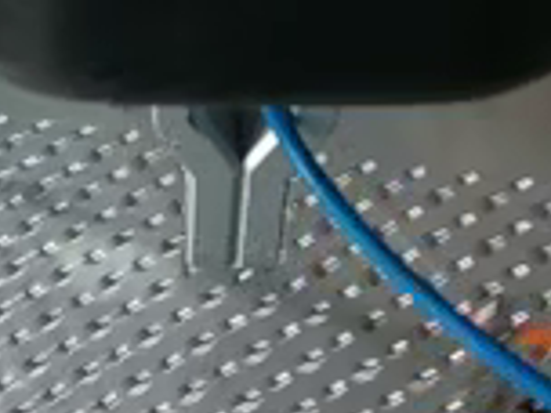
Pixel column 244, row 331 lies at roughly 16.2 inches from the camera.
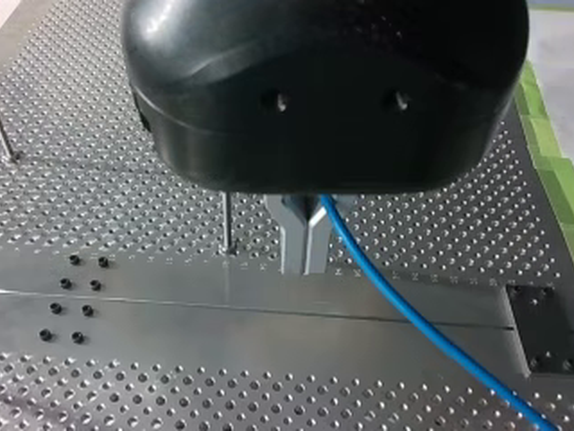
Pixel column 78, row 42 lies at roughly 33.8 inches from the camera.
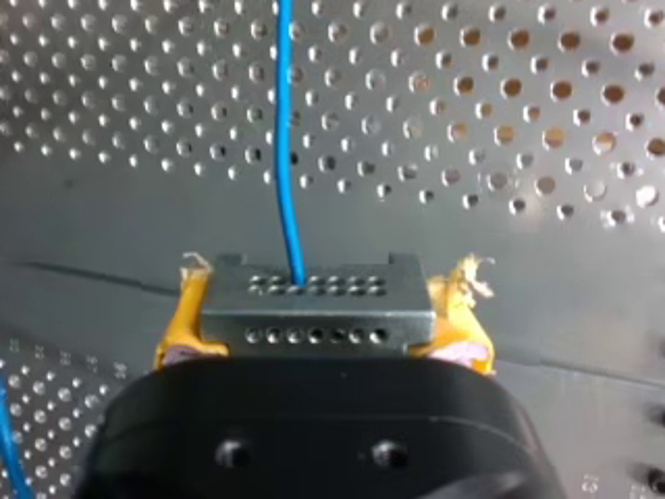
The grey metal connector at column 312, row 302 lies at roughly 4.5 inches from the camera.
